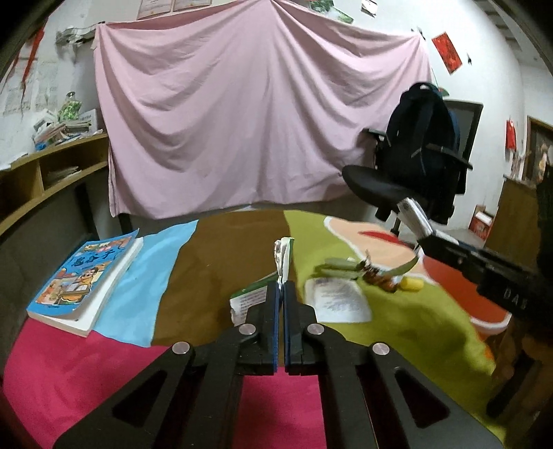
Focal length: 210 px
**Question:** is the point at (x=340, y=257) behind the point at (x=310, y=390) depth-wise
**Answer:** Yes.

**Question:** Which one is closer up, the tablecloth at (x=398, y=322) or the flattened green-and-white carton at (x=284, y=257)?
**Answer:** Pretty sure it's the flattened green-and-white carton.

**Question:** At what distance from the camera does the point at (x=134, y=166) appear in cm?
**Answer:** About 79.3 cm.

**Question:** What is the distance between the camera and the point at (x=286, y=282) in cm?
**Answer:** Close to 11.7 cm.

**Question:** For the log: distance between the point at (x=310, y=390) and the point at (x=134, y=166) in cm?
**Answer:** approx 105.2 cm

